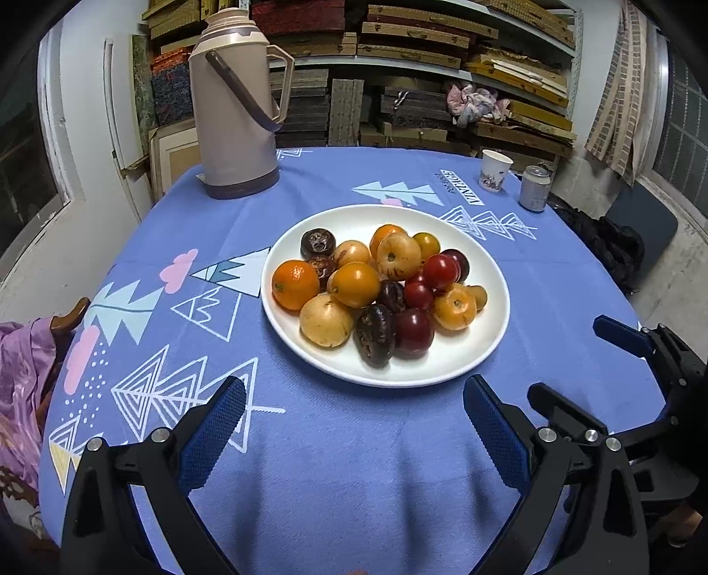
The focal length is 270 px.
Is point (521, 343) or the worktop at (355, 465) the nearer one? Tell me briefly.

I'd say the worktop at (355, 465).

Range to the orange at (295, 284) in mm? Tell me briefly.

Estimated at 234mm.

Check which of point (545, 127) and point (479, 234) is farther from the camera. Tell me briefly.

point (545, 127)

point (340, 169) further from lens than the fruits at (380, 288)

Yes

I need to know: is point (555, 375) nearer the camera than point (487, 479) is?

No

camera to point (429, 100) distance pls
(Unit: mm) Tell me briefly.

About 1102mm.

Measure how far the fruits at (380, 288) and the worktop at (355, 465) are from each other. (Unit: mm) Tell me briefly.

Best guess: 149mm.

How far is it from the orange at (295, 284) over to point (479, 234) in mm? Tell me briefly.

That's roughly 309mm.

